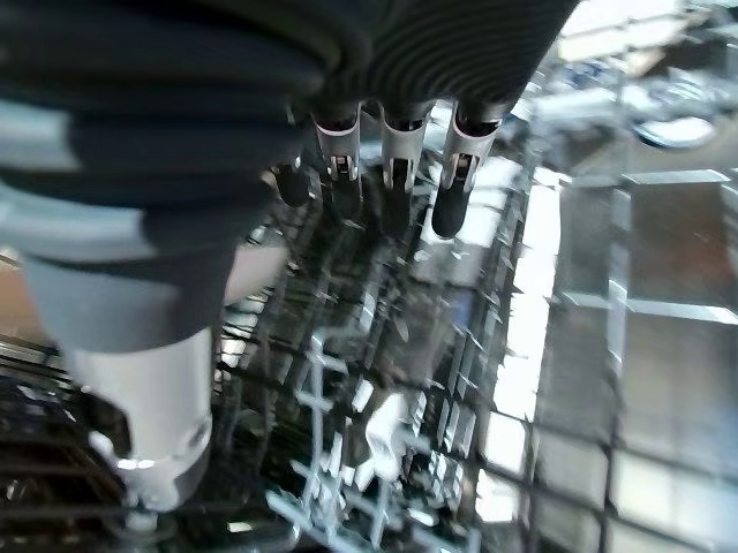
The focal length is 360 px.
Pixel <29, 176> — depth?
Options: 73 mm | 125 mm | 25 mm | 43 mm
43 mm
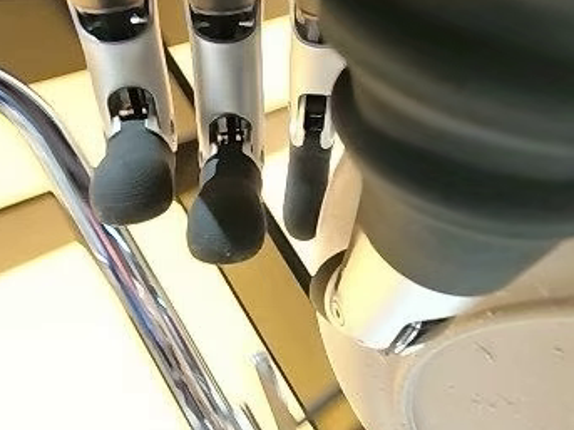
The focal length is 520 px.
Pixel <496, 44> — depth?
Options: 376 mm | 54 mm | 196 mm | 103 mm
54 mm
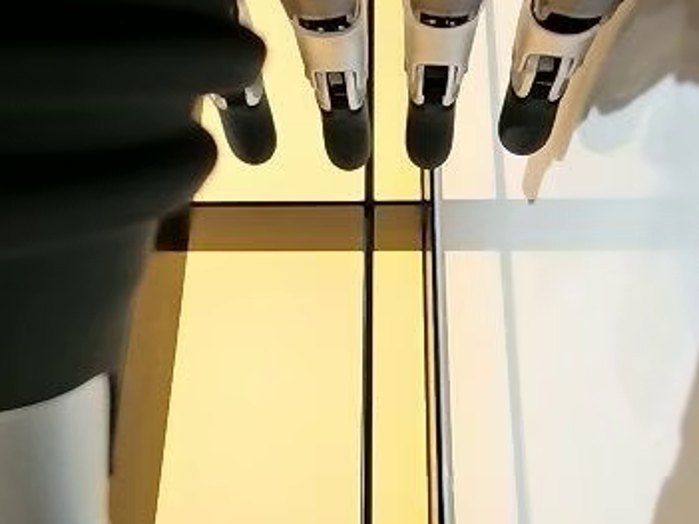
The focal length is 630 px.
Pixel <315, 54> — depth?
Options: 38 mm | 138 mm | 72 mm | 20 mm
138 mm
